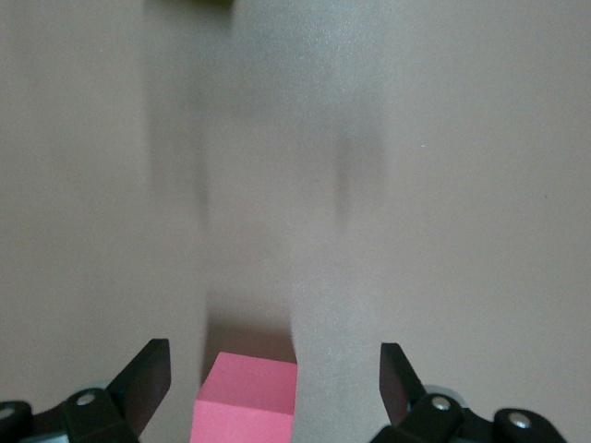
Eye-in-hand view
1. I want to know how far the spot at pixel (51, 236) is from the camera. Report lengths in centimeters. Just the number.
25.8
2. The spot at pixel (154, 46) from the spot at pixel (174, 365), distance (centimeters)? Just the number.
22.8
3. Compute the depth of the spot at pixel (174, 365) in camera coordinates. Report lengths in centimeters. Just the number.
27.0
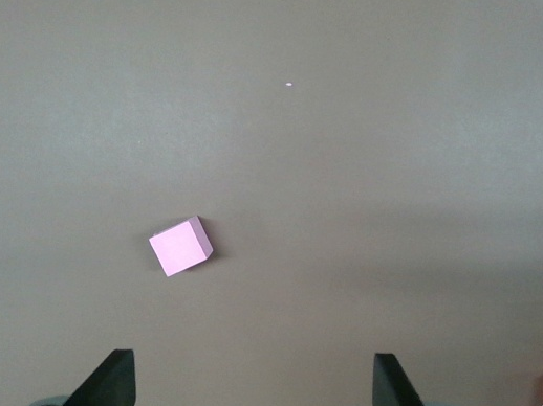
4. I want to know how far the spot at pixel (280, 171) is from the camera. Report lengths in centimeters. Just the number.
60.8
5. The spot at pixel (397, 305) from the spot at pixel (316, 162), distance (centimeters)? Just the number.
25.5
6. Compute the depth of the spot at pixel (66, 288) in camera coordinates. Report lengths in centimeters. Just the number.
63.1
